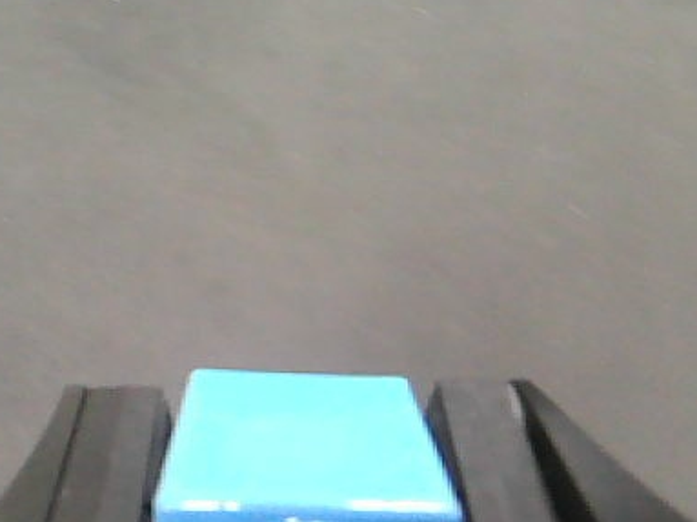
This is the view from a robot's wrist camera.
Say whether the blue block at (x=299, y=466) sits closer to the lens than the spot at pixel (x=28, y=344) does. Reply YES or NO. Answer: YES
Which lies at a shorter distance from the camera: the spot at pixel (x=122, y=13) or the spot at pixel (x=539, y=455)? Answer: spot at pixel (x=539, y=455)
Checking: how far is the spot at pixel (x=481, y=291) from my camera right now (centimeters)? A rough figure will do. Leave out the unit. Answer: 57
Please tell me the depth of the spot at pixel (x=139, y=99) as seen from the camera. In centimeters, please. A rough figure will do. Leave out the unit. Answer: 66
If I drew a straight line from the spot at pixel (x=139, y=99) to the blue block at (x=299, y=466), how long would it be (centimeters)? A rough figure will do. Leave out the unit. Answer: 60
What's the distance to the spot at pixel (x=232, y=86) from the camera position (centimeters)? A rough figure will do. Leave out the unit. Answer: 67
